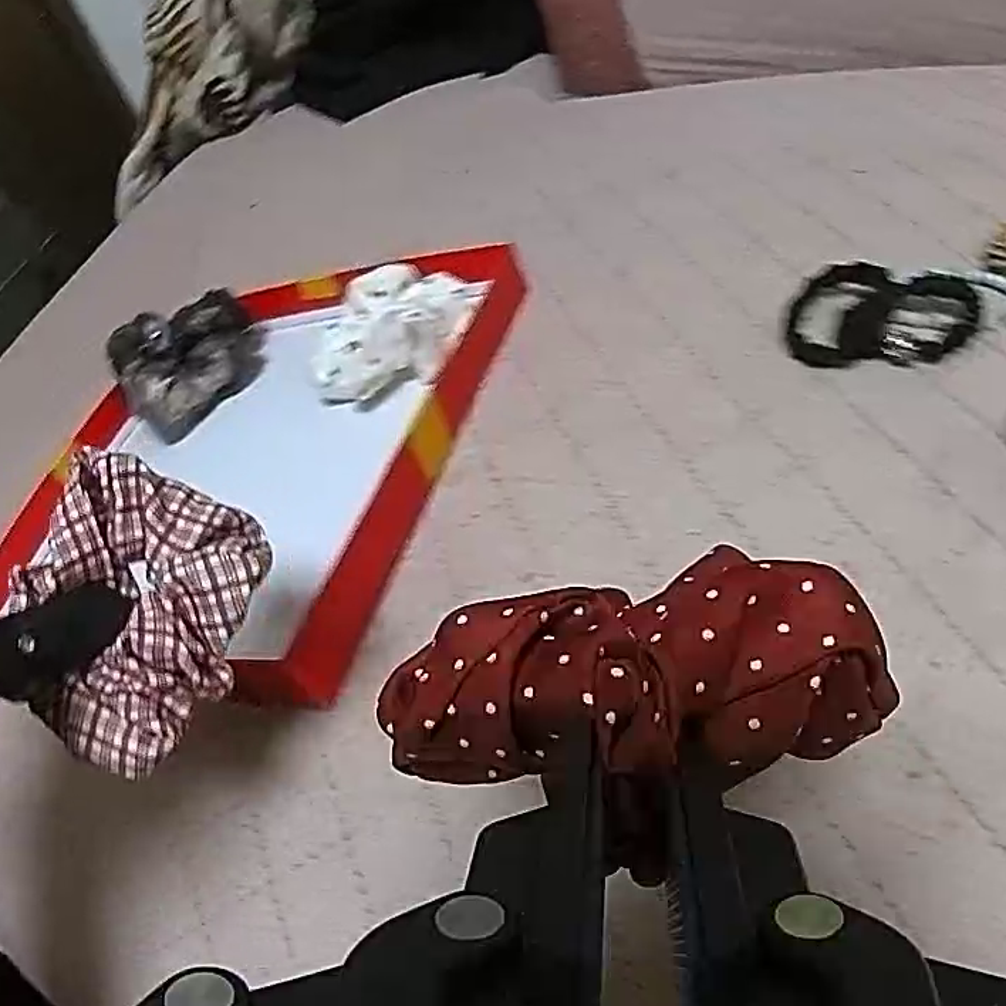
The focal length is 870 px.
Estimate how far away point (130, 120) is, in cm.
113.1
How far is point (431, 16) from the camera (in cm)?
72.5
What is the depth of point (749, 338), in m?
0.376
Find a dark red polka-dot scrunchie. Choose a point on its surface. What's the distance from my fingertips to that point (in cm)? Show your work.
Where the fingertips would meet: pixel (626, 759), depth ≈ 12.9 cm
Dark red polka-dot scrunchie: pixel (748, 662), depth ≈ 13.6 cm
Ahead = object depth - fingertip depth = 13.6 - 12.9 = 0.7 cm
Right of the fingertips ≈ 1.9 cm
Down from the fingertips ≈ -1.4 cm
Straight-line distance = √(ahead² + right² + down²) = √(0.7² + 1.9² + (-1.4)²) = 2.5 cm
